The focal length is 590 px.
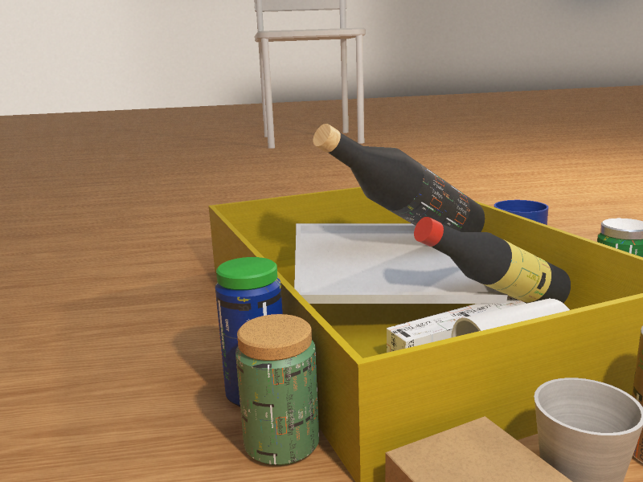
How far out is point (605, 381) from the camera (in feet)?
1.918

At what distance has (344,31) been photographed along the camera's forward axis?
234.3cm

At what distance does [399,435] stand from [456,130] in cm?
244.2

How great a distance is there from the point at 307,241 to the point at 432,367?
437mm

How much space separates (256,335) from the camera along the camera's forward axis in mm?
518

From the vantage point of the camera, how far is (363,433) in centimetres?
48.8

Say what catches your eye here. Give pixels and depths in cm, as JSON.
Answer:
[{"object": "tray", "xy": [378, 267], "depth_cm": 82.3}, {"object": "bottle", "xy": [402, 183], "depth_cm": 75.2}, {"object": "jar", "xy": [277, 389], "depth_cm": 50.7}]

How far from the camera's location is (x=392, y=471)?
18.61 inches

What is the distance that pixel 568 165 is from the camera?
72.68 inches

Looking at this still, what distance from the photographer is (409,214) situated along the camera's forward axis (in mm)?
798

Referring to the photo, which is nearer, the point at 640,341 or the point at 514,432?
the point at 640,341

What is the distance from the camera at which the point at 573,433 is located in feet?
1.444

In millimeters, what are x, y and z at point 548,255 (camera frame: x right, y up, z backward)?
(313, -20, -812)

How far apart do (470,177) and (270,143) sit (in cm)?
98.1

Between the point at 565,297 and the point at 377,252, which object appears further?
the point at 377,252

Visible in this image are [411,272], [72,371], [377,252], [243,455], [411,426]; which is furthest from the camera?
[377,252]

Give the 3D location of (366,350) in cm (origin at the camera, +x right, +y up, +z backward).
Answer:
(5.6, -13.7, -73.4)

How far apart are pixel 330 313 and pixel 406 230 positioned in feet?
0.667
